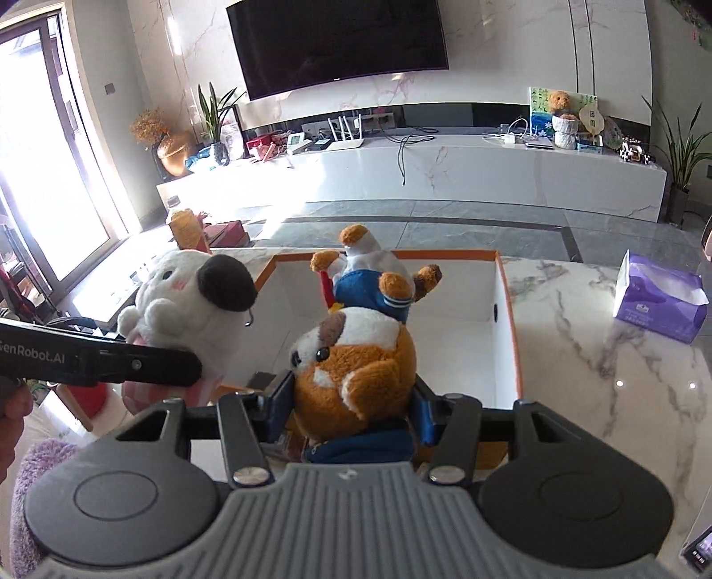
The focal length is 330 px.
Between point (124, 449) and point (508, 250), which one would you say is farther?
point (508, 250)

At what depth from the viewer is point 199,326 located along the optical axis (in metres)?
0.16

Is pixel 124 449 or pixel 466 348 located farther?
pixel 466 348

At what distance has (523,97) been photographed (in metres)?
1.33

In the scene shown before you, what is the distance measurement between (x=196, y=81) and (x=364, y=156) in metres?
1.44

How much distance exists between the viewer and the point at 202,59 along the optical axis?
5.555ft

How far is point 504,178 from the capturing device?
1463mm

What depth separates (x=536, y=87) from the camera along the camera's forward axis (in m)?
1.27

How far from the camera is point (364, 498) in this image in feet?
0.16

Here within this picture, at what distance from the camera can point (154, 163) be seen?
226.2 centimetres

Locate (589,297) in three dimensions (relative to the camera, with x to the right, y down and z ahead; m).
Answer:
(0.373, -0.005, 0.426)

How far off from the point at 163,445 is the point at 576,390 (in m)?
0.41

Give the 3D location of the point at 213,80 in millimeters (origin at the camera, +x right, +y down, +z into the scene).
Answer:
(-948, -1514, 1791)

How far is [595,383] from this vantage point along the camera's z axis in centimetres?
31.8

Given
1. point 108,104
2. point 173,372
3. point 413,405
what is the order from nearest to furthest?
point 413,405
point 173,372
point 108,104

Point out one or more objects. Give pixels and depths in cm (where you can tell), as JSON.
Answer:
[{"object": "purple tissue pack", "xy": [658, 303]}, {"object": "blue sailor outfit", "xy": [363, 445], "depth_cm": 10.7}]

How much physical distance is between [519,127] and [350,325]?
1.90 meters

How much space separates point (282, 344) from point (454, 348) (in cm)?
23.9
